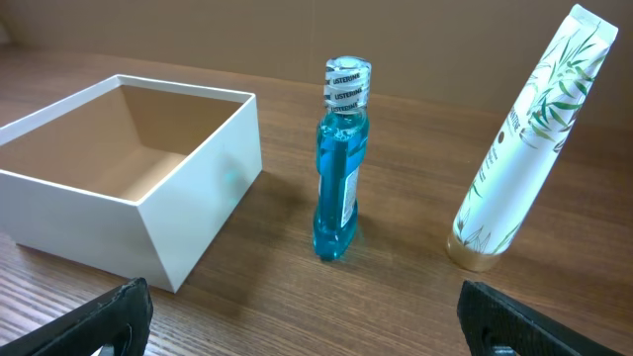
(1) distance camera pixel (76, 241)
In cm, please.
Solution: 26.9
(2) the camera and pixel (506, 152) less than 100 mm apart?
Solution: no
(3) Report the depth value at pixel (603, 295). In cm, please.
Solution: 28.0
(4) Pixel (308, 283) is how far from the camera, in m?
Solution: 0.284
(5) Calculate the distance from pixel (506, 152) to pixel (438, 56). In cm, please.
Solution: 36.9
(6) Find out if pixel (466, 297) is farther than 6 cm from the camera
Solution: yes
